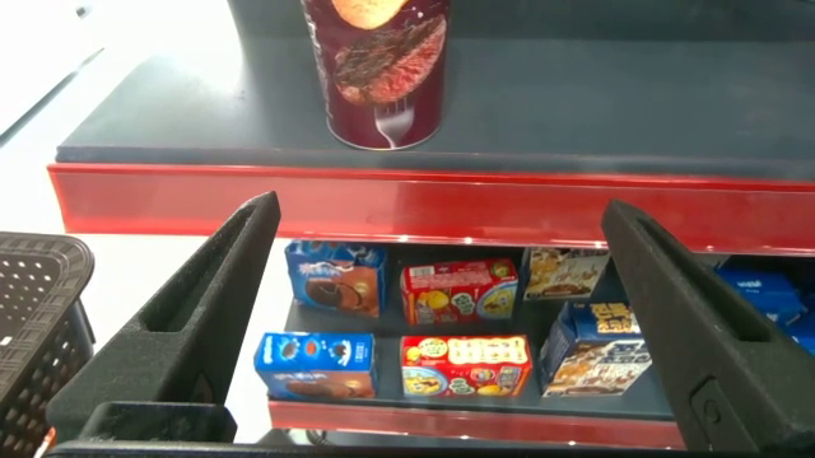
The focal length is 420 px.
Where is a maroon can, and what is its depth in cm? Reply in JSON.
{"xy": [377, 37], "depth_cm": 17.2}
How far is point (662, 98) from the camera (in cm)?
24.4
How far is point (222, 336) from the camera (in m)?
0.09
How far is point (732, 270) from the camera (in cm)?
47.9
